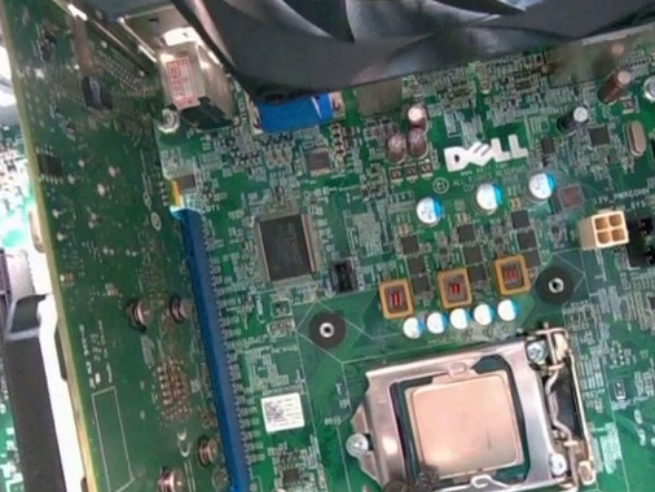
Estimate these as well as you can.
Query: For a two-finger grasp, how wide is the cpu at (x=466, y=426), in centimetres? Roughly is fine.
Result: Probably around 3 cm.
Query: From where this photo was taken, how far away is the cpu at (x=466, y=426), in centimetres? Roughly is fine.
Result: 16 cm or so.
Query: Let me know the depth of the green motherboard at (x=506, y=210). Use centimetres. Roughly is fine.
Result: Close to 17 cm.
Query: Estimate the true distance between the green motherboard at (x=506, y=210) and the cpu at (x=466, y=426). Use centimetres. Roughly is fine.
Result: That's roughly 7 cm.
